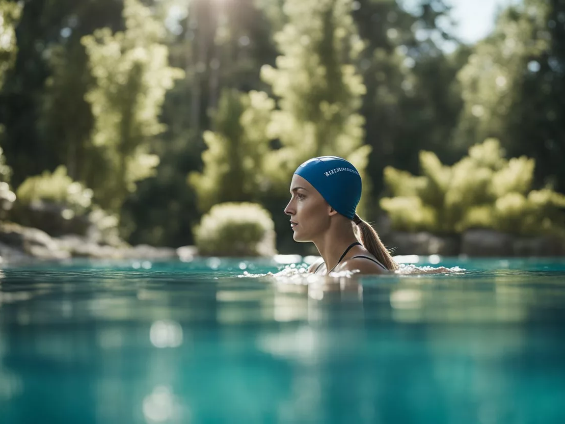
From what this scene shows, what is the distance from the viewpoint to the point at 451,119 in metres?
36.6

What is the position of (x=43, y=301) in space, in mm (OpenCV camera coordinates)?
(-1440, 542, 4280)

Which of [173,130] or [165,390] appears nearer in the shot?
[165,390]

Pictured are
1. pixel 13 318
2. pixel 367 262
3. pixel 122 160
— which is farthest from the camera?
pixel 122 160

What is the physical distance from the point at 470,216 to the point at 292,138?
23.0ft

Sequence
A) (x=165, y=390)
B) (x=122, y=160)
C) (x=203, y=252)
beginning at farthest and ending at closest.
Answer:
(x=122, y=160)
(x=203, y=252)
(x=165, y=390)

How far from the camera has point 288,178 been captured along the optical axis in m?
25.5

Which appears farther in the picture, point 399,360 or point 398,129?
point 398,129

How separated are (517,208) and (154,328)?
65.2ft

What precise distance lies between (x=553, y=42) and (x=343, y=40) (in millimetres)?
8697

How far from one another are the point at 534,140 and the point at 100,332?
29070 millimetres

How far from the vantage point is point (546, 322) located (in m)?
3.40

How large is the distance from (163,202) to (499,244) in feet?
54.3

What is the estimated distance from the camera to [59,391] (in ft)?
7.08

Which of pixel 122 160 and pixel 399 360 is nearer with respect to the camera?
pixel 399 360

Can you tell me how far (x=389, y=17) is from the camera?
37757 millimetres

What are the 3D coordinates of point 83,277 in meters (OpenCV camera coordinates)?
(-1.83, 0.61, 6.54)

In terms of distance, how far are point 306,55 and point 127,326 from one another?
23.7 metres

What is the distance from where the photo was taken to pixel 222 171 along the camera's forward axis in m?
25.4

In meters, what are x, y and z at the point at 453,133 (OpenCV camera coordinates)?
(8.25, -3.77, 34.44)

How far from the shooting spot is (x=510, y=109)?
29975 millimetres

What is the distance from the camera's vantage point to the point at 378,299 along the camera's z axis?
414 cm

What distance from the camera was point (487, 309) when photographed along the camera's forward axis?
388 cm
